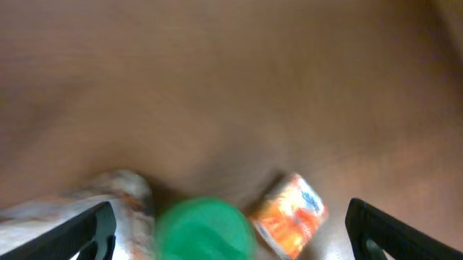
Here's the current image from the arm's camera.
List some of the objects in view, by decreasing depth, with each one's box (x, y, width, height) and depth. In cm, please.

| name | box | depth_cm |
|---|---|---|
| orange snack packet | [252, 173, 76, 86] | 24.0 |
| green round lid | [155, 198, 100, 62] | 14.5 |

